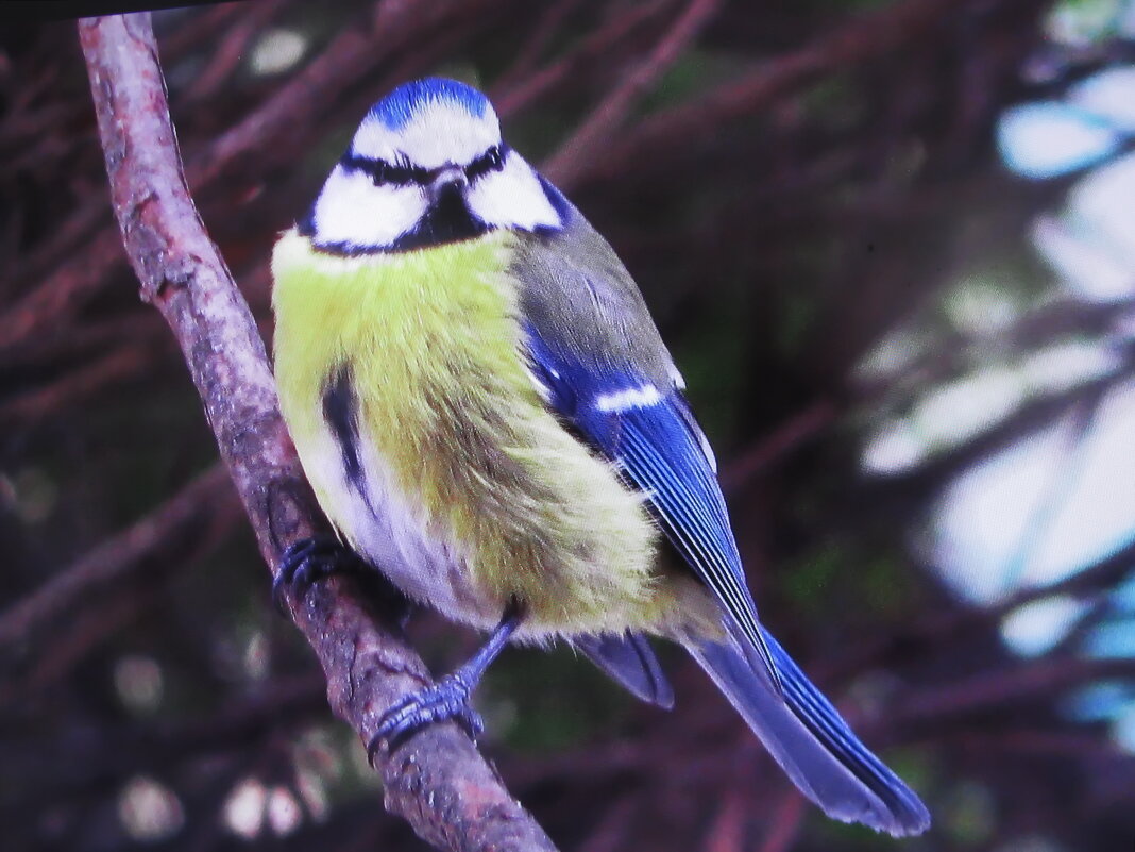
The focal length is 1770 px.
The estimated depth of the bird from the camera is 209 mm.
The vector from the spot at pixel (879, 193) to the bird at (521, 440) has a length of 71 mm.
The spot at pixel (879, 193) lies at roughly 247 mm from the camera.
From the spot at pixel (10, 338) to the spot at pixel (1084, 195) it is 156 mm.
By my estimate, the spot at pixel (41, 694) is 264 mm from the camera.
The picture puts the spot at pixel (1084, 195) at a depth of 241 mm.
